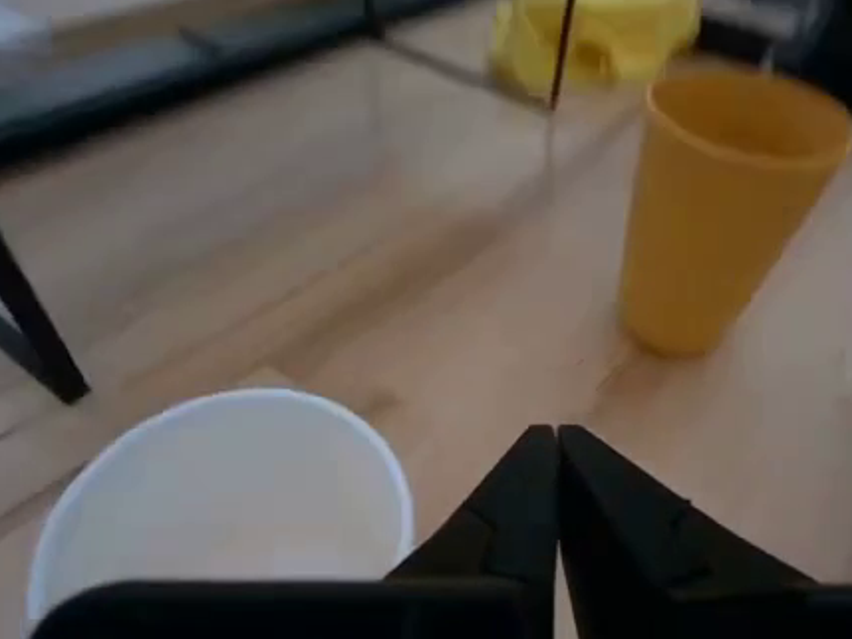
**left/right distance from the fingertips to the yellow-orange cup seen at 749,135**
10.6 cm right.

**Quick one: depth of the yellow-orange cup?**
Approximately 30.2 cm.

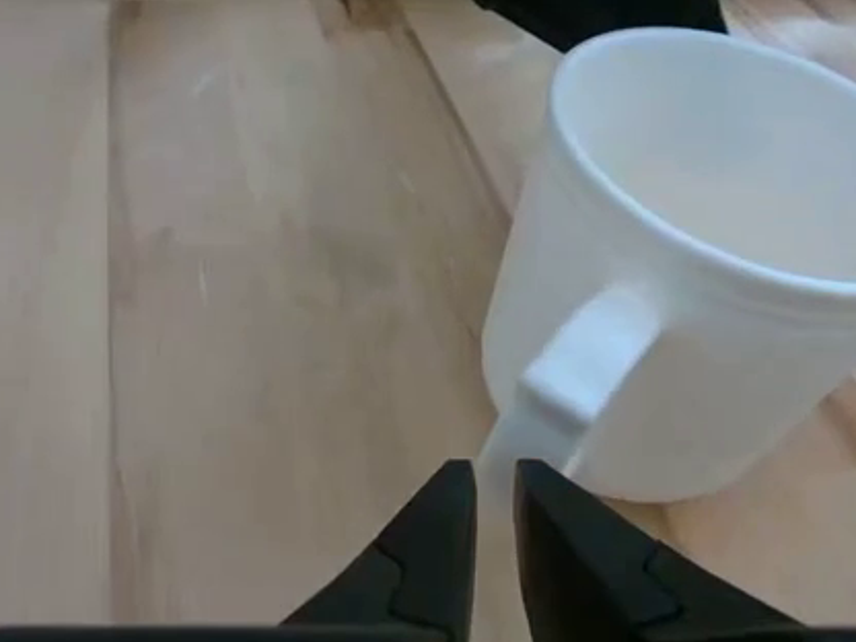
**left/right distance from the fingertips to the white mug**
7.2 cm right.

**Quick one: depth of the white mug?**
Approximately 17.6 cm.

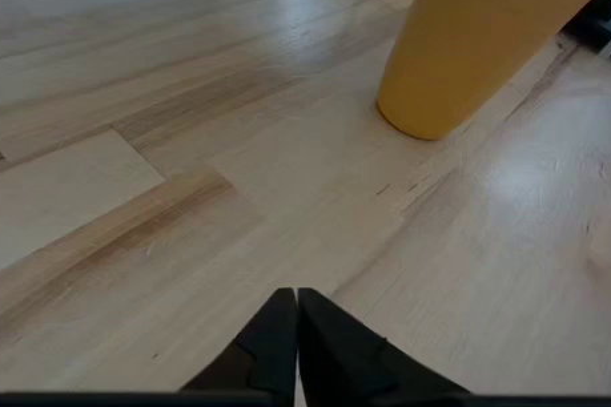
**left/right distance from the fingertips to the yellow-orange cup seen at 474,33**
9.9 cm right.

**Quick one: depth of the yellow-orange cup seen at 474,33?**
Approximately 21.8 cm.

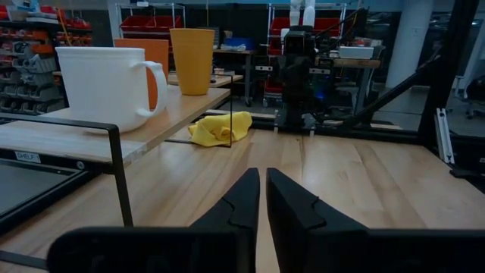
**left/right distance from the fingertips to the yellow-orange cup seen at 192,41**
10.9 cm left.

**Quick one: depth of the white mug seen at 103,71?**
Approximately 24.3 cm.

